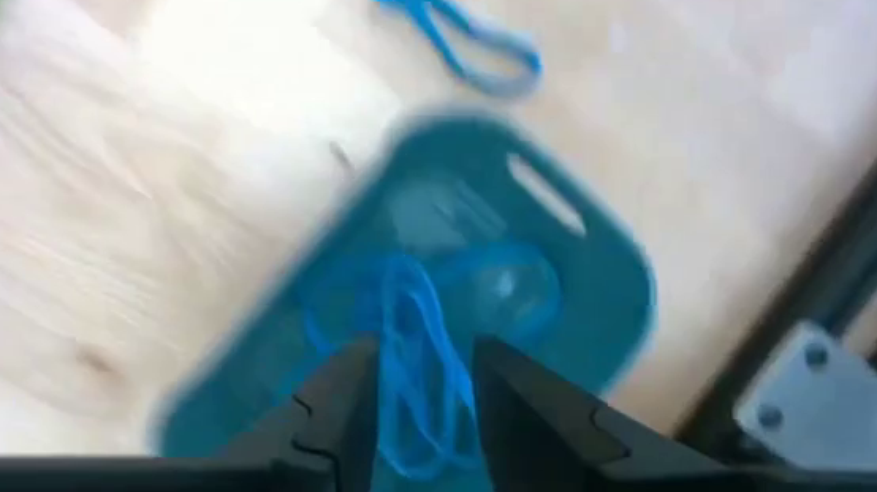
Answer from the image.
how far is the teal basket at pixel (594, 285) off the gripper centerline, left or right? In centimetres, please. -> right: 6.6 cm
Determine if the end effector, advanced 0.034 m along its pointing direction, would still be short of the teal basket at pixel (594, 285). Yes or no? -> yes
